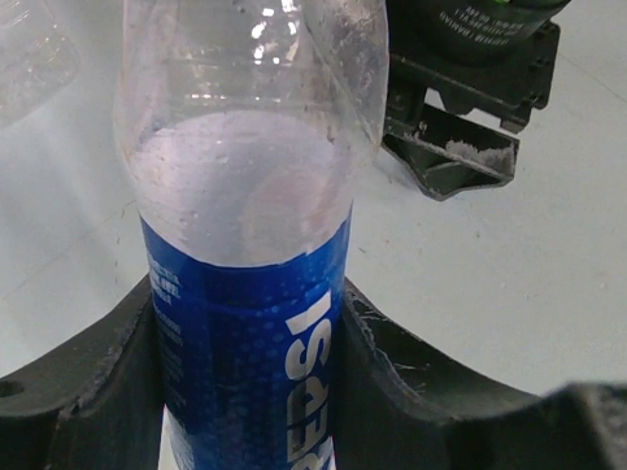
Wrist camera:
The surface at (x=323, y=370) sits 11.2 cm from the camera.
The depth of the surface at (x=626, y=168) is 35.2 cm.
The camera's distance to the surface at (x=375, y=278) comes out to 33.5 cm.
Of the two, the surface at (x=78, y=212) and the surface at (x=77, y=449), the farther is the surface at (x=78, y=212).
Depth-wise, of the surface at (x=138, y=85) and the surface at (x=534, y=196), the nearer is the surface at (x=138, y=85).
